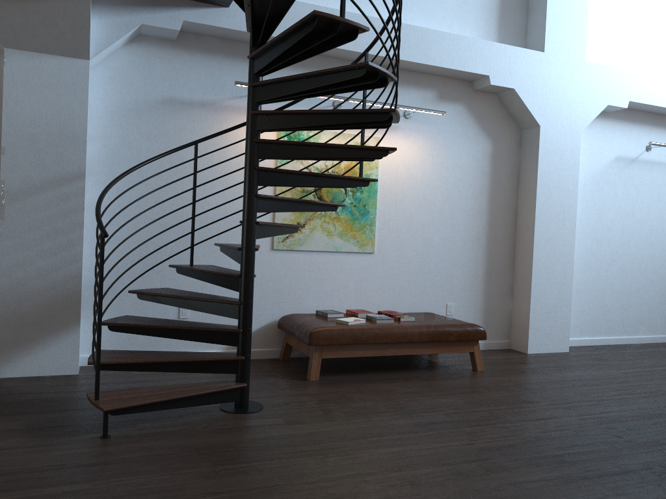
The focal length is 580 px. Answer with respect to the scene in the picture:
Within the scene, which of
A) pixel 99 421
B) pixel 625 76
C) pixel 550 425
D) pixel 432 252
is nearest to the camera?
pixel 99 421

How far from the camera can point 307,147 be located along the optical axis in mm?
3985

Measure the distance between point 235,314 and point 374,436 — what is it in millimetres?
1251

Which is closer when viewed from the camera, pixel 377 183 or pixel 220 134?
pixel 220 134

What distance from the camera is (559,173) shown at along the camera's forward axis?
21.4 feet

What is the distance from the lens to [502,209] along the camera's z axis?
21.7 ft

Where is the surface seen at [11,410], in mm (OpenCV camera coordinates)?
(-2072, 1041, 3715)

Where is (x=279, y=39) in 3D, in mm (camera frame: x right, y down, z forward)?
(-320, -1270, 3481)

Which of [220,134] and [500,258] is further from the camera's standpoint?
[500,258]

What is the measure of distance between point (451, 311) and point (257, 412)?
3099 mm

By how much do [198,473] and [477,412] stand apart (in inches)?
84.0

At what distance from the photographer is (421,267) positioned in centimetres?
623

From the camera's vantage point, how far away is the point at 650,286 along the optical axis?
7.56m

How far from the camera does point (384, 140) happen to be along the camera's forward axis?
5.99 metres

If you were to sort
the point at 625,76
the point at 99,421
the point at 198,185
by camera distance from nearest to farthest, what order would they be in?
the point at 99,421
the point at 198,185
the point at 625,76

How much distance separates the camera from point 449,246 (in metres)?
6.35

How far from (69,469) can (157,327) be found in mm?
1218

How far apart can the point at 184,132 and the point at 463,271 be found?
3320 mm

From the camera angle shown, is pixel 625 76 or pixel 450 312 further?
pixel 625 76

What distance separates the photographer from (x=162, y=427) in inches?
140

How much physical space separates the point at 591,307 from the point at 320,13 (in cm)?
563

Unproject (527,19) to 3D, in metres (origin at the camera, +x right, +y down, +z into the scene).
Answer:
(2.23, -2.64, 6.63)

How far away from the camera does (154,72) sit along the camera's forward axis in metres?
5.11
